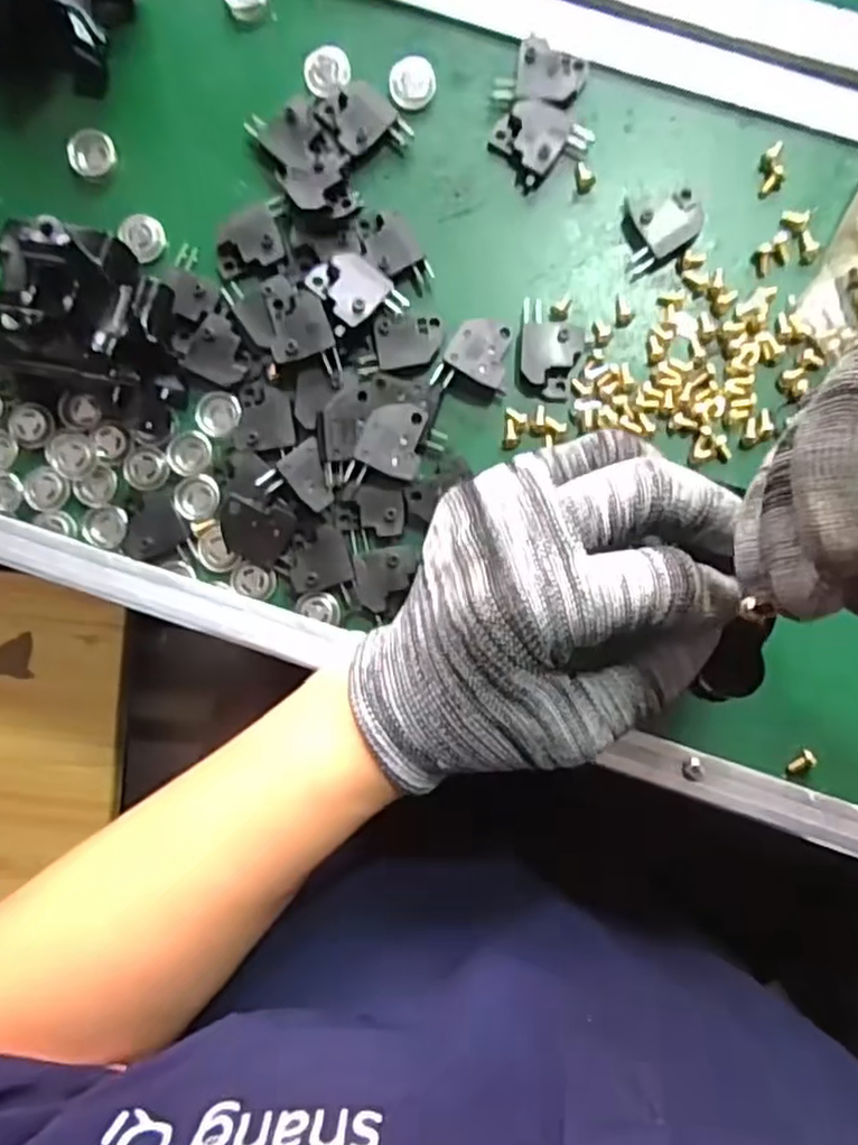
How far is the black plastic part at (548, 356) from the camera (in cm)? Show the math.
Edges: (541, 301), (541, 398)
True size: about 3.8 cm
Size in pixels = 398 - 301 = 97 px
Focal length: about 770 px
Depth = focal length * true size / size in pixels = 770 * 3.8 / 97 = 30.2 cm
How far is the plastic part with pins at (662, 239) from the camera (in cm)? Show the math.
Edges: (632, 199), (632, 280)
True size: about 3.2 cm
Size in pixels = 280 - 199 = 81 px
Depth = focal length * true size / size in pixels = 770 * 3.2 / 81 = 30.4 cm
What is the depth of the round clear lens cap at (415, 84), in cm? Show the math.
Edges: (412, 55), (412, 112)
True size: about 2.3 cm
Size in pixels = 112 - 55 = 57 px
Depth = focal length * true size / size in pixels = 770 * 2.3 / 57 = 31.1 cm
